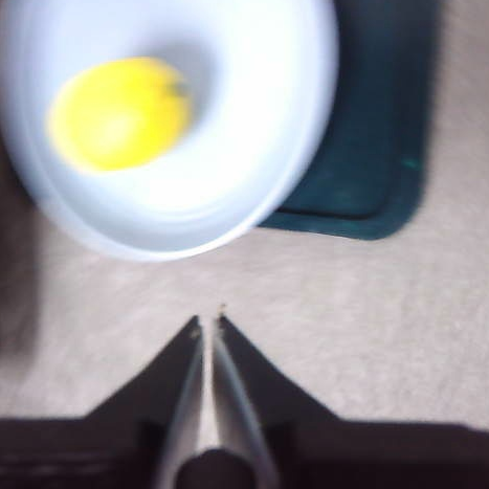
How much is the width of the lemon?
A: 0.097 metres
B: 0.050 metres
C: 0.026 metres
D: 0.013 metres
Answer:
B
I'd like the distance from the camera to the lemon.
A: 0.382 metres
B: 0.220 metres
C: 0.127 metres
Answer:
B
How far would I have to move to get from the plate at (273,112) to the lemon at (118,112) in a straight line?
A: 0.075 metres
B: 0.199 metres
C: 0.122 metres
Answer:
A
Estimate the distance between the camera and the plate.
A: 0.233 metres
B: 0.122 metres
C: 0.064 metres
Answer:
A
